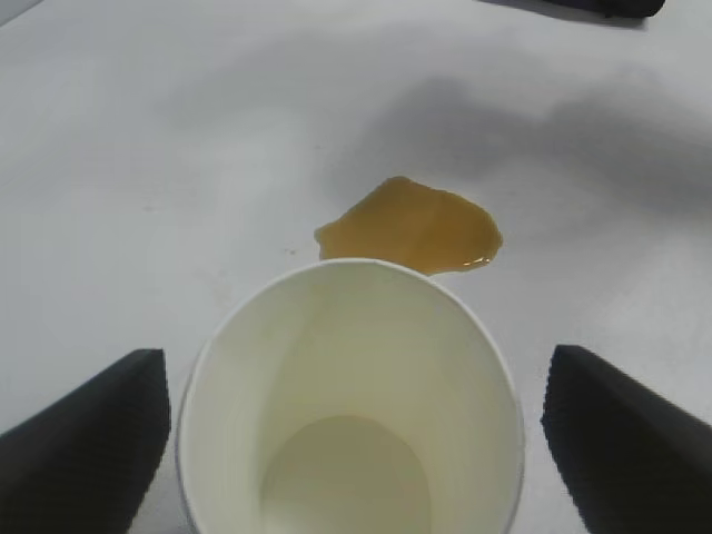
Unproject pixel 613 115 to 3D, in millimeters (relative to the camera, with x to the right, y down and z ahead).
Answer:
(141, -77, 324)

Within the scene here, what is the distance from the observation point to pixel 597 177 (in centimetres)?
29.7

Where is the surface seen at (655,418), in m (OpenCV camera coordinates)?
(0.045, 0.026, 0.089)

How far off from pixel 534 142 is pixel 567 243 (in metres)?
0.066

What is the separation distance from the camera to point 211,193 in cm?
28.1

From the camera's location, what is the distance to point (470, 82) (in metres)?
0.340

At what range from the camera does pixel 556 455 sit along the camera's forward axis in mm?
118

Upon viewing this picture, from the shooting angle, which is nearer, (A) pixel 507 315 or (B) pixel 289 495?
(B) pixel 289 495

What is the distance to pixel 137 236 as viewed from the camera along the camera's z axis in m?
0.263

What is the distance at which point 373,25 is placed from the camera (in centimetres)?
37.2

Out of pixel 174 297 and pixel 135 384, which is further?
pixel 174 297

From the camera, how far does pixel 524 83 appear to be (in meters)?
0.339

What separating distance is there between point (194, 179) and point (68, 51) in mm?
142

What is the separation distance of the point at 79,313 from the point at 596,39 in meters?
0.334

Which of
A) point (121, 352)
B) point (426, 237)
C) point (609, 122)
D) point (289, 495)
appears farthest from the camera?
point (609, 122)

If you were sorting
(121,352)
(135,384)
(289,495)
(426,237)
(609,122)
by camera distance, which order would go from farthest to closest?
(609,122), (426,237), (121,352), (289,495), (135,384)

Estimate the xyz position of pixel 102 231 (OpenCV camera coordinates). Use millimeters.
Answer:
(-119, -9, 264)

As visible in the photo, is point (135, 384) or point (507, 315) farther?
point (507, 315)

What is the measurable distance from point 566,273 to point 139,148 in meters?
0.221

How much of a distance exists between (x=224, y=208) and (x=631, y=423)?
0.220 m

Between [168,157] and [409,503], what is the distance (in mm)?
203

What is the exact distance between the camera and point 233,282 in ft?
0.834

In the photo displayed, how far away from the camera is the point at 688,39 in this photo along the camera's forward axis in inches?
14.46
